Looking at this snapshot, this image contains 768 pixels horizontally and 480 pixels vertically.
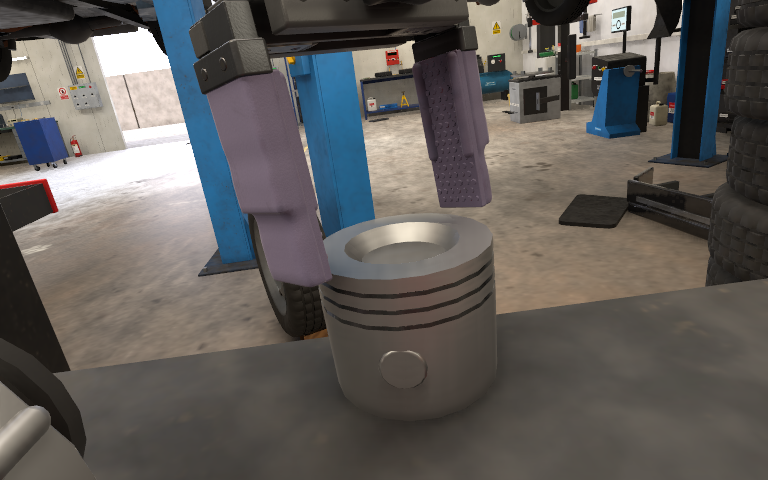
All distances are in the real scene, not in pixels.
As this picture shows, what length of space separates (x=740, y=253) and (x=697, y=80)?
10.569ft

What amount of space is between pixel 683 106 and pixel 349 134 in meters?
3.155

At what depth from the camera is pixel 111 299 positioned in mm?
2652

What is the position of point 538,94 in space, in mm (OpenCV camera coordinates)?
(2186, -2058, 6617)

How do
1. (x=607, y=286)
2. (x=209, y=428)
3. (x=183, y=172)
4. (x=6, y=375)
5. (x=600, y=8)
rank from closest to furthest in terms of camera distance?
(x=6, y=375) → (x=209, y=428) → (x=607, y=286) → (x=183, y=172) → (x=600, y=8)

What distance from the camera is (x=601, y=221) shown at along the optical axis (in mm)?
2754

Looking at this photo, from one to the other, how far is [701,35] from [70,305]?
15.417ft

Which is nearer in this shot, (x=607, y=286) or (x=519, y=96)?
(x=607, y=286)

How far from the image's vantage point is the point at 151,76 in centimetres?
1924.2

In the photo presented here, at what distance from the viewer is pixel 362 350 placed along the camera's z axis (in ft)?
0.623

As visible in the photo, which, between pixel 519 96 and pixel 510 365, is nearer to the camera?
pixel 510 365

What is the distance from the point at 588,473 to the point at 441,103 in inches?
6.60

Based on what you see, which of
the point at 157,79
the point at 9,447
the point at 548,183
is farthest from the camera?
the point at 157,79

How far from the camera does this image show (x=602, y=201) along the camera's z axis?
3.093 metres

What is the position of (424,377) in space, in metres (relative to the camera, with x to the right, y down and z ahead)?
(0.016, 0.055, 0.186)

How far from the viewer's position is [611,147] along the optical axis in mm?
4716

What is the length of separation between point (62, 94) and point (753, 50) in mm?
13293

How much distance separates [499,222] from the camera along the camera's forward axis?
9.967 ft

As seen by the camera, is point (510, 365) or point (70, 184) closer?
point (510, 365)

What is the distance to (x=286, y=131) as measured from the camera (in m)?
0.155

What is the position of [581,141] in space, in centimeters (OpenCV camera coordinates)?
(219.5, -109.5, 519.9)

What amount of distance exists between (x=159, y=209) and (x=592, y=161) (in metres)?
4.189

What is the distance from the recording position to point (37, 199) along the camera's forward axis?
3.373 feet
